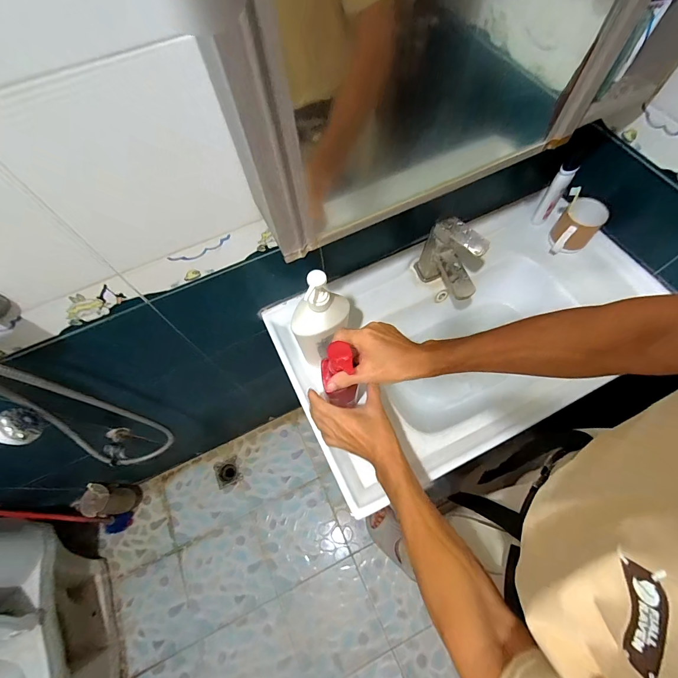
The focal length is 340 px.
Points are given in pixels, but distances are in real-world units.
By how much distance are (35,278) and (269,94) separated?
419 mm

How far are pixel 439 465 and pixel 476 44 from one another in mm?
1020

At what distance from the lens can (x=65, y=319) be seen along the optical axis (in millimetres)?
539

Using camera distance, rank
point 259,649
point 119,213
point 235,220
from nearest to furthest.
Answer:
point 119,213
point 235,220
point 259,649

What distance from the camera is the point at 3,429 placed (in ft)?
1.775

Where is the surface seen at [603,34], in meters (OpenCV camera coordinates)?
(0.309, -0.355, 0.395)

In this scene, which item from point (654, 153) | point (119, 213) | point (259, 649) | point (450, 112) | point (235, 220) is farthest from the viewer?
point (259, 649)

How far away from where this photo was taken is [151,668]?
1.108 m

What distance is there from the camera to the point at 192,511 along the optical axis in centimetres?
133.3

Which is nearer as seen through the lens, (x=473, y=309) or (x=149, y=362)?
(x=149, y=362)

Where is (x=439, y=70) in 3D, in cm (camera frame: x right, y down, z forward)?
(26.5, -70.7, 89.1)

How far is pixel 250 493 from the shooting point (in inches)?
53.41

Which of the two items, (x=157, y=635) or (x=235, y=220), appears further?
(x=157, y=635)

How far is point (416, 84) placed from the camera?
2.993 feet

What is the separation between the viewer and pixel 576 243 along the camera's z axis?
76.6cm

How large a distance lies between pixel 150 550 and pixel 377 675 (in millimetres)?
902

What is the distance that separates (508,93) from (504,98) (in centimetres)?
1.4

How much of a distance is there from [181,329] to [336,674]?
4.093ft

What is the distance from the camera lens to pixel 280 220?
15.79 inches

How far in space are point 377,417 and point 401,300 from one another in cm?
36.7

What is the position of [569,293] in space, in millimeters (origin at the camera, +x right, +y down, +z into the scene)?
(542, -108, 796)

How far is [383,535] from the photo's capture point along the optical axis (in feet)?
4.137

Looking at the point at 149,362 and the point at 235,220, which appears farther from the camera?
the point at 149,362
